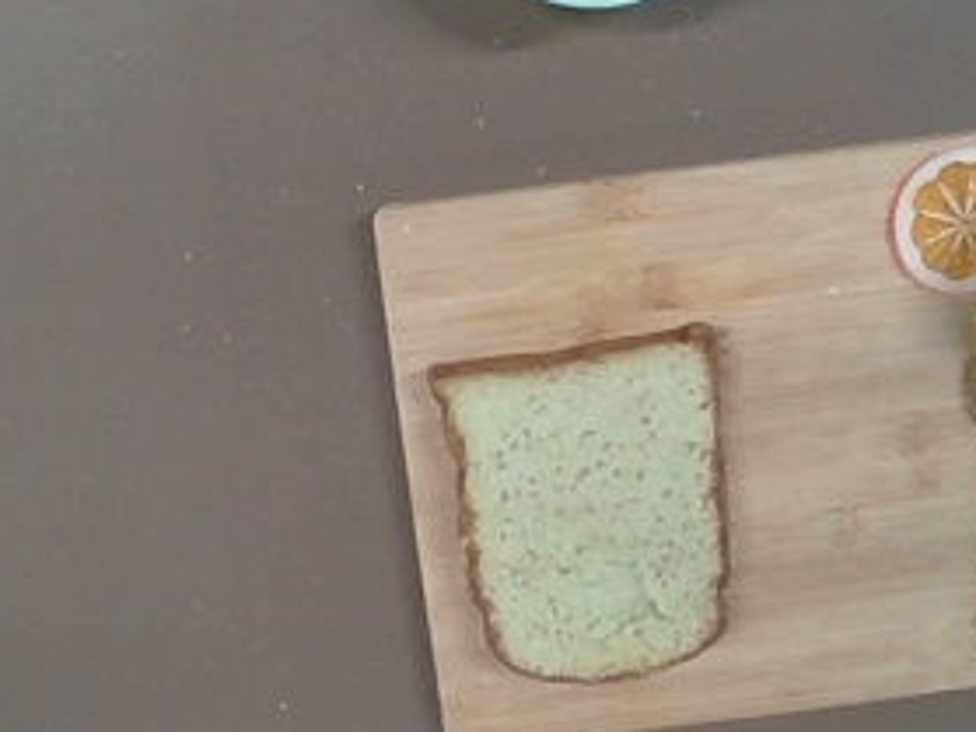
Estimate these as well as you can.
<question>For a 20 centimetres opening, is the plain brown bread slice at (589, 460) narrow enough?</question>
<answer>yes</answer>
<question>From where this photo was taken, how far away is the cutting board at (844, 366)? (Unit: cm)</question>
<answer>Roughly 55.5 centimetres.</answer>
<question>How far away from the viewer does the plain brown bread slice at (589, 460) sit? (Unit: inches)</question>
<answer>Estimated at 21.7 inches.</answer>
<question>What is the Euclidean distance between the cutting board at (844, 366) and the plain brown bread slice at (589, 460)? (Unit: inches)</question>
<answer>I get 4.4 inches.</answer>
